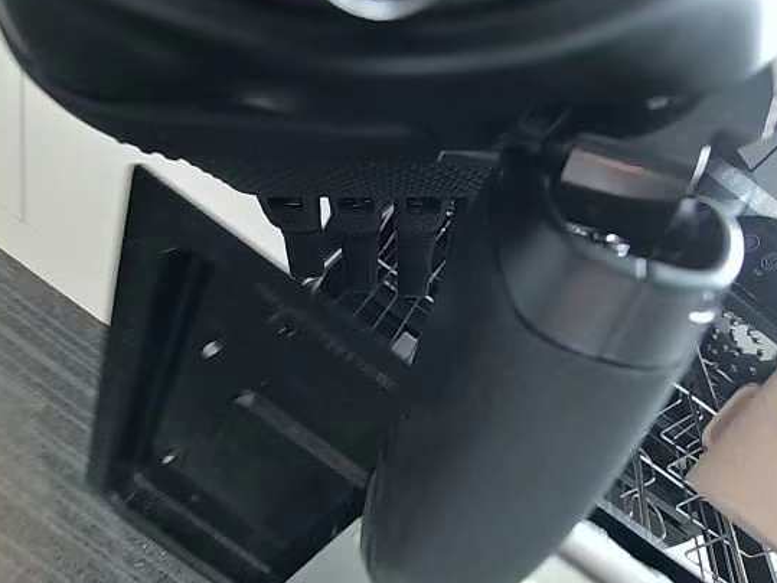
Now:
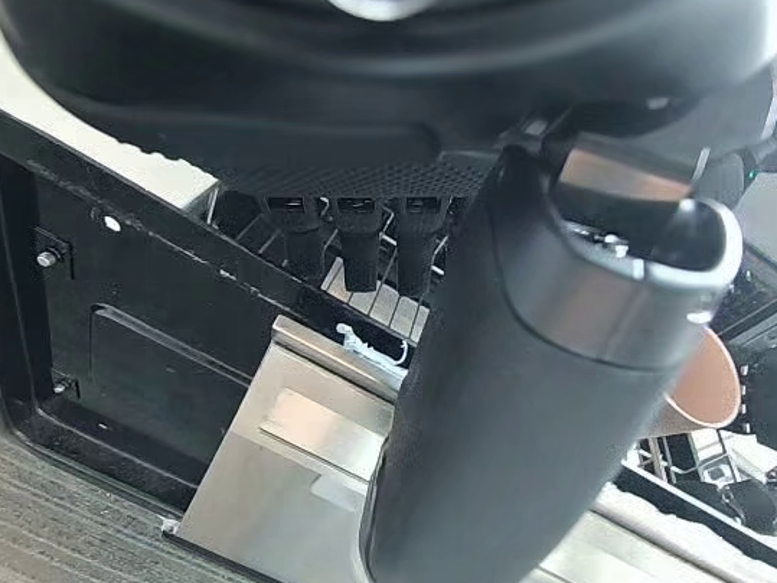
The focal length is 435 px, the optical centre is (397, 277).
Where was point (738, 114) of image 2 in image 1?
on the gripper
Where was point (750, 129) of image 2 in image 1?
on the gripper
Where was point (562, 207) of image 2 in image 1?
on the gripper
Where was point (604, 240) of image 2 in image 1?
on the gripper
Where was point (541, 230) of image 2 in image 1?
on the gripper
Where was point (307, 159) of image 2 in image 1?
on the gripper
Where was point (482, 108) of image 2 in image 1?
on the gripper
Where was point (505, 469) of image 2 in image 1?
on the gripper
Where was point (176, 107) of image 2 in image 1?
on the gripper
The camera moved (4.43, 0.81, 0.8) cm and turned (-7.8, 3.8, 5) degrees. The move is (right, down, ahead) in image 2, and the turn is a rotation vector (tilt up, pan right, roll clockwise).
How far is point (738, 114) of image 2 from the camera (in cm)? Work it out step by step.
In image 1: it moves with the camera, so can't triangulate
Depth by eye ≈ 5.1 cm
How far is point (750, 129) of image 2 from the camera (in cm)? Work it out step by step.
In image 1: it moves with the camera, so can't triangulate
Depth by eye ≈ 5.2 cm
